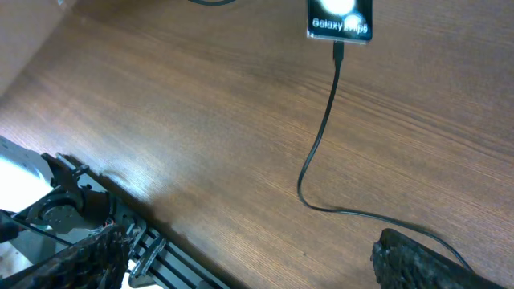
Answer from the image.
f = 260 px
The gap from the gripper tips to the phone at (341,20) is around 24.9 cm.
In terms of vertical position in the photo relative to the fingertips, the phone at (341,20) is further up.
